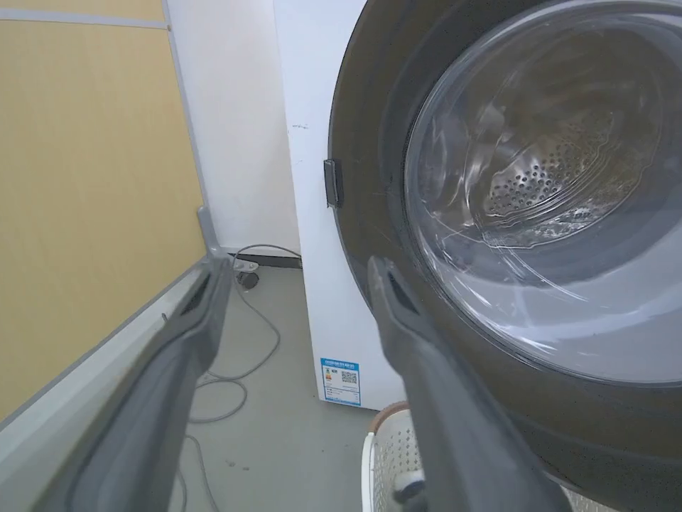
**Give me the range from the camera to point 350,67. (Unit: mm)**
366 mm

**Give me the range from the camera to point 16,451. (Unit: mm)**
631 mm

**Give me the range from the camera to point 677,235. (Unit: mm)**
413 mm

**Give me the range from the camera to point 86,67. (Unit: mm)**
682 mm

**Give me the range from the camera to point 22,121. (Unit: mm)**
580 mm

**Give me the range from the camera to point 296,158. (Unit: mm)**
451 mm

